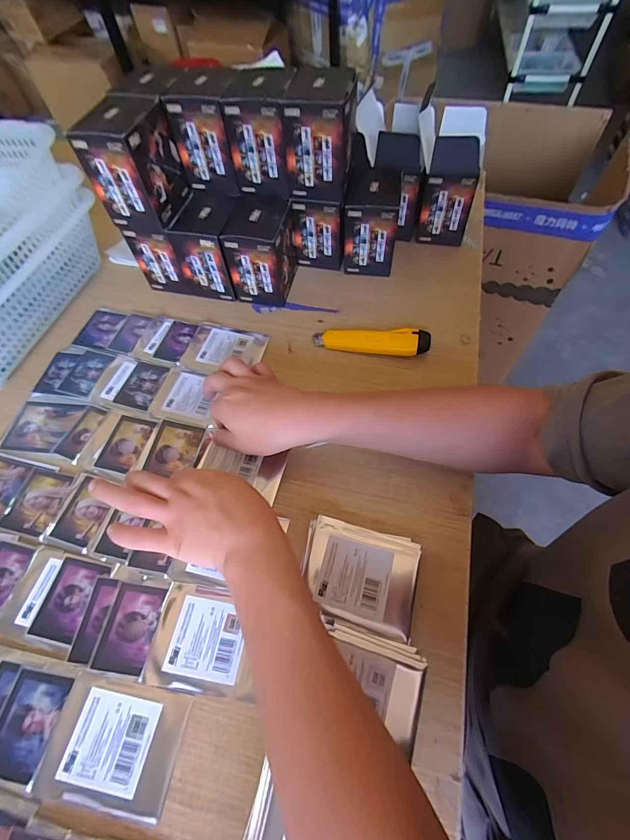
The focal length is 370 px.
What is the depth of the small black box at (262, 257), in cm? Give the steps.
Edge pixels: (250, 195), (266, 306)
Actual span ~ 15.8 cm
Span in pixels = sqrt((266 - 250)**2 + (306 - 195)**2) = 112 px
Distance from the camera = focal length * actual span / span in pixels = 370 * 15.8 / 112 = 52.2 cm
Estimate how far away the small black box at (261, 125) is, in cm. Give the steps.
Edge pixels: (258, 69), (254, 194)
Actual span ~ 15.9 cm
Span in pixels = sqrt((258 - 254)**2 + (194 - 69)**2) = 125 px
Distance from the camera = focal length * actual span / span in pixels = 370 * 15.9 / 125 = 47.1 cm
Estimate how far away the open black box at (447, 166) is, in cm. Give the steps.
Edge pixels: (454, 105), (447, 246)
Actual span ~ 21.4 cm
Span in pixels = sqrt((454 - 447)**2 + (246 - 105)**2) = 141 px
Distance from the camera = focal length * actual span / span in pixels = 370 * 21.4 / 141 = 56.2 cm
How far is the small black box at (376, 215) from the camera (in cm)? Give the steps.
Edge pixels: (373, 168), (361, 275)
Actual span ~ 15.9 cm
Span in pixels = sqrt((373 - 361)**2 + (275 - 168)**2) = 108 px
Distance from the camera = focal length * actual span / span in pixels = 370 * 15.9 / 108 = 54.5 cm
